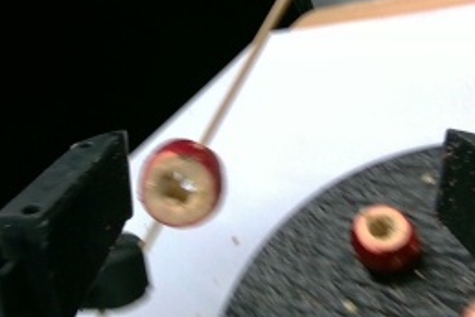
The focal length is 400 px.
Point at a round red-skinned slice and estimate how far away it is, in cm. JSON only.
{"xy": [181, 185], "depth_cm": 13.3}
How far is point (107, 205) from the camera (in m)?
0.09
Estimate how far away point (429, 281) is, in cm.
17.6
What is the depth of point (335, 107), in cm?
34.6
